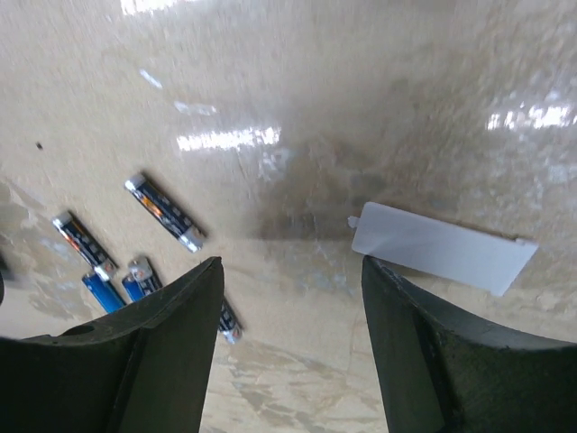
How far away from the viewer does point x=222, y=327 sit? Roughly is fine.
approx. 19 cm
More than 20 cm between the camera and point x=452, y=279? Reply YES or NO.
NO
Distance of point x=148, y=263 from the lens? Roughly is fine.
approx. 19 cm
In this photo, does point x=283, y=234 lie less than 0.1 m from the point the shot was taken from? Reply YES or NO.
NO
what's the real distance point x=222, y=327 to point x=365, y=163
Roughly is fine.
approx. 12 cm
